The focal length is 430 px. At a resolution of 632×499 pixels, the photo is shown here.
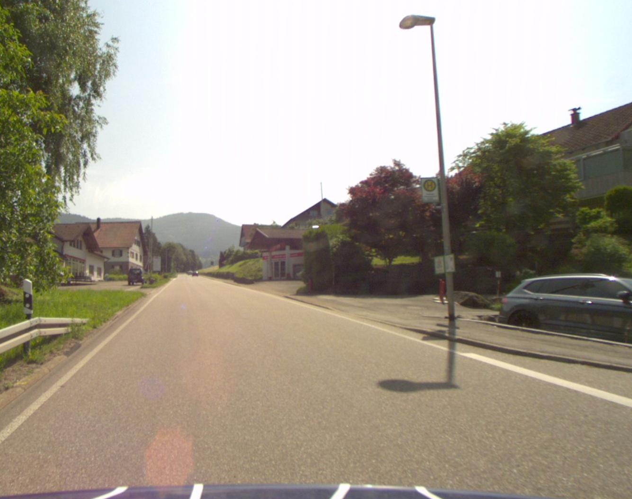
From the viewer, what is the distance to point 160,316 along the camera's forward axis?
1353 centimetres

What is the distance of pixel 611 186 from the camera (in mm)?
32859

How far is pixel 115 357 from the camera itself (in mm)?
7266

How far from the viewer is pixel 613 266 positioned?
2216 cm

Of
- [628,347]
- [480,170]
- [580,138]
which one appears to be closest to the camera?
[628,347]

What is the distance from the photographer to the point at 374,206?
2519 centimetres

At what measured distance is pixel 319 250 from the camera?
24.8 metres

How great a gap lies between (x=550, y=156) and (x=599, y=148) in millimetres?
12085

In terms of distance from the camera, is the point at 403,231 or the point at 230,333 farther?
the point at 403,231

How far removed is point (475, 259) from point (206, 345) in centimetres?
1920

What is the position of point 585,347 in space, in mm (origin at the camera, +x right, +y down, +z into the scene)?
(4692, 1831, 9507)

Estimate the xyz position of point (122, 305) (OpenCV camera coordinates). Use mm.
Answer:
(-6774, 1966, 13972)

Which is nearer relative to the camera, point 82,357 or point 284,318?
point 82,357

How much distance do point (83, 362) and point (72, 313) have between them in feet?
17.6

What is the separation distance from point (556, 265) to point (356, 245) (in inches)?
372

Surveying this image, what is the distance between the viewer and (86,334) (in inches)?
337

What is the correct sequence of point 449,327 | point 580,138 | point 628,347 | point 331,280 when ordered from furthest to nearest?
point 580,138
point 331,280
point 449,327
point 628,347

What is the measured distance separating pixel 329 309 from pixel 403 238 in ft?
43.3

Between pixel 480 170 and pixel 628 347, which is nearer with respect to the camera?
pixel 628 347

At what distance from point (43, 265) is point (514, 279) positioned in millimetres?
20673

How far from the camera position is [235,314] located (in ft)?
47.1

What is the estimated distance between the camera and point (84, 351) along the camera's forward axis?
769 cm

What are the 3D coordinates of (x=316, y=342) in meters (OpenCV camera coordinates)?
(-0.08, 1.95, 9.35)
